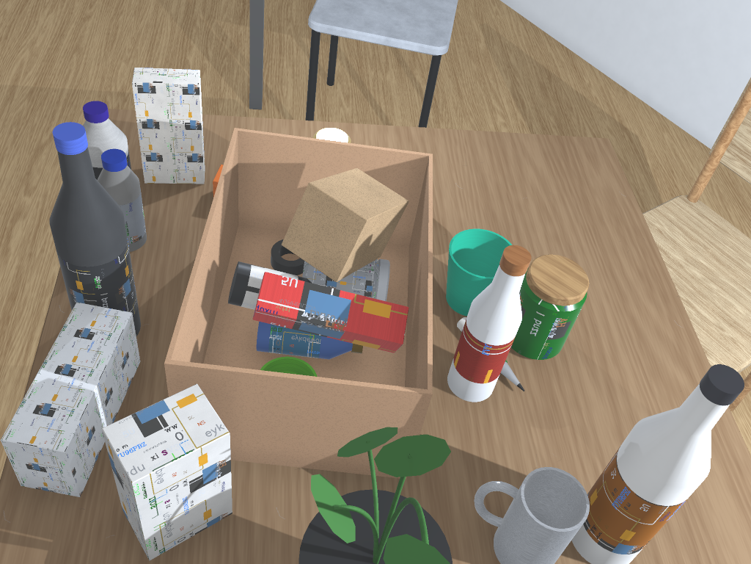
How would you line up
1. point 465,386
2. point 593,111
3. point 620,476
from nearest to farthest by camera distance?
1. point 620,476
2. point 465,386
3. point 593,111

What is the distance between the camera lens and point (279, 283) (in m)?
0.86

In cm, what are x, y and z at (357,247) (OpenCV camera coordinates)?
(-2.1, -4.0, 88.2)

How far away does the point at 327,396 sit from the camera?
76.1 centimetres

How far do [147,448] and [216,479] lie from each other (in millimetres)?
92

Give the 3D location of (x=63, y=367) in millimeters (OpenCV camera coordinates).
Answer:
(-328, 90, 806)

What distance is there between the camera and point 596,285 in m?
1.12

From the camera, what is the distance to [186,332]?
2.635 ft

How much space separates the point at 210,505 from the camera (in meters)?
0.78

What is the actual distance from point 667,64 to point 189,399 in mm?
2774

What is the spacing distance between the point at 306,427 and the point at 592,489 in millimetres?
308

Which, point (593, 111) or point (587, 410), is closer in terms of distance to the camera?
point (587, 410)

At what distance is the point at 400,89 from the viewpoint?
2.96 m

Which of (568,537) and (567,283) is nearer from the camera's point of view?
(568,537)

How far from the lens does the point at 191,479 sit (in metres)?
0.71

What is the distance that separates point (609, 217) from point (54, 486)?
0.89m

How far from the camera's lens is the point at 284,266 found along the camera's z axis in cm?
104.4

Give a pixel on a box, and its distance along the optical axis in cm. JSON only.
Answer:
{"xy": [344, 222], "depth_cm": 86.6}
